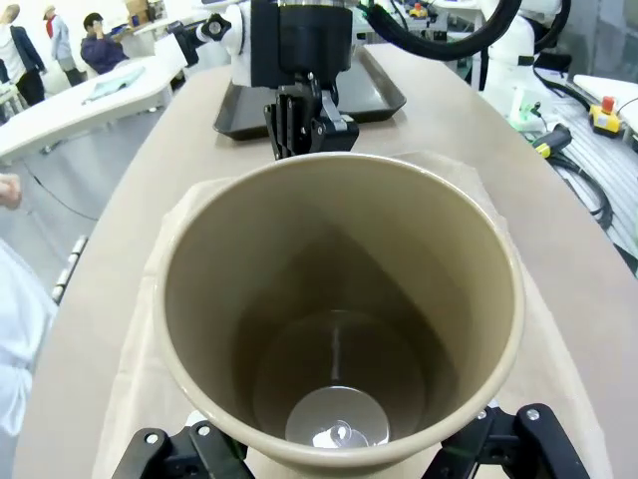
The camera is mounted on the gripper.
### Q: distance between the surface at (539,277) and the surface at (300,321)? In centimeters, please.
23.1 cm

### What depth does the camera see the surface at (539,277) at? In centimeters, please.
Around 28.0 cm.

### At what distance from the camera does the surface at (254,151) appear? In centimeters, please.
Depth: 46.7 cm.

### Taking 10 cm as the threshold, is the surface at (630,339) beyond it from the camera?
Yes.

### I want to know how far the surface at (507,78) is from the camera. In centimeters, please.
The surface at (507,78) sits about 70.1 cm away.

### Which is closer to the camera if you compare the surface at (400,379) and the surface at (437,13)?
The surface at (400,379) is nearer the lens.

